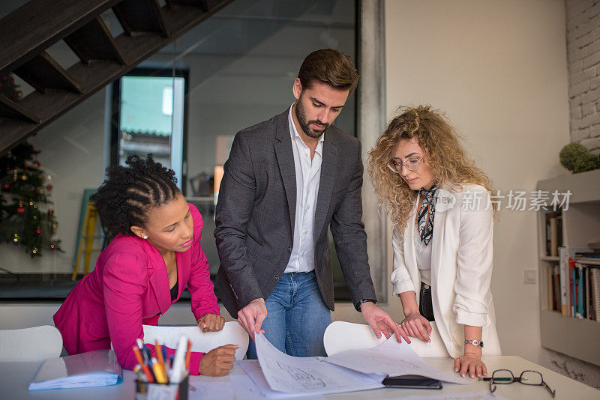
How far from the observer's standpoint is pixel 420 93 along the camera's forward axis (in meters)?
3.33

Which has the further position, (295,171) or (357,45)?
(357,45)

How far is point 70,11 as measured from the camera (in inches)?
85.2

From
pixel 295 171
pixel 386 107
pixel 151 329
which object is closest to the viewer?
pixel 151 329

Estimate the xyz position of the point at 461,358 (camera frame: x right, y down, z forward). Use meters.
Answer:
(0.43, 0.43, 1.36)

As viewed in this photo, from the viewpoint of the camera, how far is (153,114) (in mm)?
3602

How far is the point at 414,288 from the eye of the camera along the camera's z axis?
1.78 metres

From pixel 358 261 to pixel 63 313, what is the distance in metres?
1.01

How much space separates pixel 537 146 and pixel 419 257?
206 centimetres

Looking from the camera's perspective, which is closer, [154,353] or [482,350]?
[154,353]

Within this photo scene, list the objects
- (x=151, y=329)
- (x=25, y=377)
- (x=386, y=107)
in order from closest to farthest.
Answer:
(x=25, y=377)
(x=151, y=329)
(x=386, y=107)

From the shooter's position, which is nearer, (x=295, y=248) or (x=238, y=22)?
(x=295, y=248)

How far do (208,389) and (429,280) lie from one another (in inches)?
37.0

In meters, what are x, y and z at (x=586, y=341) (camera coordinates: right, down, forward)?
(1.63, 0.81, 2.88)

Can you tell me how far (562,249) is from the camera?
10.2 ft

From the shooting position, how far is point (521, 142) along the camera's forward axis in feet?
11.1

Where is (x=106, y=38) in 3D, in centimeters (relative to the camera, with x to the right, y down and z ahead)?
(-99, -83, 260)

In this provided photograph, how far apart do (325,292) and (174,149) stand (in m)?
2.12

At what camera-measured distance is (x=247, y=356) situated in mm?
1809

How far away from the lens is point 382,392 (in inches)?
44.4

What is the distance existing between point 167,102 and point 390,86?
1573 millimetres

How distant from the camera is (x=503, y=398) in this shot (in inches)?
43.1

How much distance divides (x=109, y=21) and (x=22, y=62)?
1644 mm
